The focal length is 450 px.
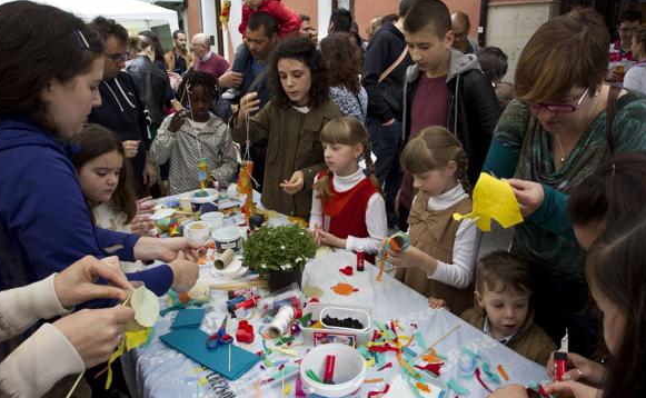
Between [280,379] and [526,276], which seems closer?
[280,379]

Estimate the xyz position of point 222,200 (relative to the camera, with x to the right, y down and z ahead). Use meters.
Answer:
(-0.59, 0.01, 2.64)

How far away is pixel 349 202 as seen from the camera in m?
2.23

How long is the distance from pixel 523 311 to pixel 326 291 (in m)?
0.73

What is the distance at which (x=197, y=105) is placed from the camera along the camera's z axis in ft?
10.3

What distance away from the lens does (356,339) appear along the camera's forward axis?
4.52ft

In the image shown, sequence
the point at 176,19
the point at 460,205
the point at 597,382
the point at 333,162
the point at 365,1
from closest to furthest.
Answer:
1. the point at 597,382
2. the point at 460,205
3. the point at 333,162
4. the point at 176,19
5. the point at 365,1

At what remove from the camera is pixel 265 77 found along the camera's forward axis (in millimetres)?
3109

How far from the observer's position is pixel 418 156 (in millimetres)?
1886

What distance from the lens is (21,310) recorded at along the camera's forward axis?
1076 millimetres

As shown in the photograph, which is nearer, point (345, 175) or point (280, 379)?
point (280, 379)

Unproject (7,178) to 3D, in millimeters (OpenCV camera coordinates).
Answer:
(-803, -53, 1147)

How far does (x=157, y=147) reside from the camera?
126 inches

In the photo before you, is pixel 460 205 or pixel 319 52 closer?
pixel 460 205

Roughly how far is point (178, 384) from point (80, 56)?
985 mm

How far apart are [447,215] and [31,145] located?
1.50 metres

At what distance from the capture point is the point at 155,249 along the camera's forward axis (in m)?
1.72

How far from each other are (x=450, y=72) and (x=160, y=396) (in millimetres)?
2150

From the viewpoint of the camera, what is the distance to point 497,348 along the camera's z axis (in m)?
1.38

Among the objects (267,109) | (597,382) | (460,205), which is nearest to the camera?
(597,382)

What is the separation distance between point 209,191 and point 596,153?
6.52ft

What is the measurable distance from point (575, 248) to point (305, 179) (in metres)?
1.36

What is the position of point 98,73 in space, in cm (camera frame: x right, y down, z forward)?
(-70, -39, 139)
